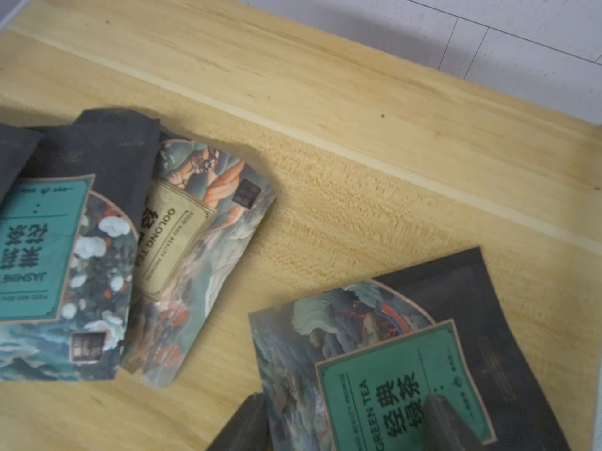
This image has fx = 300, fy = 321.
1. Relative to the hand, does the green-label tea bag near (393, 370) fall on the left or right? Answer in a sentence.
Aligning the TCP with the green-label tea bag requires a shift to the right.
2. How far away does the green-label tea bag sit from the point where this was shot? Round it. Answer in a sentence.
The range from the camera to the green-label tea bag is 0.10 m.
